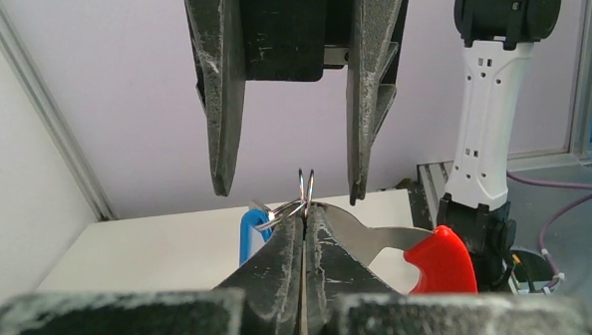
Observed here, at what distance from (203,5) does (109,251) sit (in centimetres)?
83.3

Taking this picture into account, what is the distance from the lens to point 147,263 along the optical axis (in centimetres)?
81.2

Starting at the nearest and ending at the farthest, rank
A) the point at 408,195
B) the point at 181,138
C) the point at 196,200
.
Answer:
the point at 408,195 < the point at 181,138 < the point at 196,200

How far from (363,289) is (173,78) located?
0.821 m

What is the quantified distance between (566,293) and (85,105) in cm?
90.7

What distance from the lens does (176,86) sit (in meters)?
0.845

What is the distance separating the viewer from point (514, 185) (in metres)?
0.756

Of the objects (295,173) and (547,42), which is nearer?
(547,42)

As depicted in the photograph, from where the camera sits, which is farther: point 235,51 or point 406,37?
point 406,37

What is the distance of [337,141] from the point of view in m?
0.871

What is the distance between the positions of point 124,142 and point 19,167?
0.195 metres

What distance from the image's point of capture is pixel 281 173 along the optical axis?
92.7 cm

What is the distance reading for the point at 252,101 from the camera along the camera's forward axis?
2.765ft

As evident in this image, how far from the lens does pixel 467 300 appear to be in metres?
0.034

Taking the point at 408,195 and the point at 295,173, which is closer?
the point at 408,195

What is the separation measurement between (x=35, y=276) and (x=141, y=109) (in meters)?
0.378

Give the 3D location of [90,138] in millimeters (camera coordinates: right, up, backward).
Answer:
(-441, 63, -930)

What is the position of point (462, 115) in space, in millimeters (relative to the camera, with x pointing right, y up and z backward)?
(196, 61, -495)

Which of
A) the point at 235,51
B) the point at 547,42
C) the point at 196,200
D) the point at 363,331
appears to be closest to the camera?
the point at 363,331

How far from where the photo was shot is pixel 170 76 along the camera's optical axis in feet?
2.742

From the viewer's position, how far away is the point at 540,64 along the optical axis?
2.396ft

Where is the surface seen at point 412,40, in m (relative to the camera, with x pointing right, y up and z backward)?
(0.205, 0.225, -0.747)

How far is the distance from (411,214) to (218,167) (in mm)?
667
